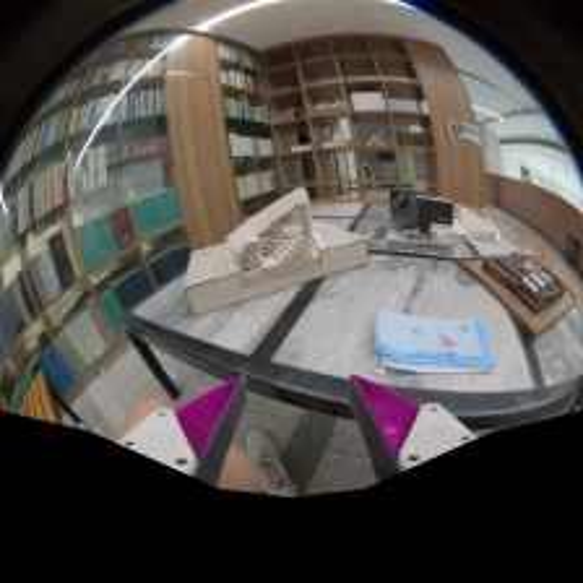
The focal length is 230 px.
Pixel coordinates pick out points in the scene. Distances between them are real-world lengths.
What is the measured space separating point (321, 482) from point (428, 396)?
1.624 feet

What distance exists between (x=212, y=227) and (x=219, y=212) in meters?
0.188

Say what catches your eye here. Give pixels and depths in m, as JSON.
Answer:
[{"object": "pale marbled table", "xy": [313, 326], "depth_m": 0.475}, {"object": "towel", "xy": [433, 339], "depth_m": 0.354}]

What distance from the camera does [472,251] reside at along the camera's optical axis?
0.718 metres

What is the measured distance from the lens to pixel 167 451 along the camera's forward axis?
0.062 m

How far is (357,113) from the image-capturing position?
2.218 meters

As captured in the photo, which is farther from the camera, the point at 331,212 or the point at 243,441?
the point at 331,212

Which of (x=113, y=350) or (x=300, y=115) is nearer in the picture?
(x=113, y=350)

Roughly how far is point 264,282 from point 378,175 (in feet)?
15.921

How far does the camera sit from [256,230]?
1.986 ft

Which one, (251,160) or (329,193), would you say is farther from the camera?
(329,193)

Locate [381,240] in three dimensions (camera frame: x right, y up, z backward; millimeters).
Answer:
(374, 210, -887)

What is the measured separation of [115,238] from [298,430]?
1475 mm

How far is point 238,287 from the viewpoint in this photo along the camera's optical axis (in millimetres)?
585

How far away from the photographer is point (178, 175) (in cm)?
149.5

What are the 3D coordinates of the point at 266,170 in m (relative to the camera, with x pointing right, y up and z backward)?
(-0.343, 1.647, -2.795)

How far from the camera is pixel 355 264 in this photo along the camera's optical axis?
0.690m

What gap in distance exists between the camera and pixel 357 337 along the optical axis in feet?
1.403
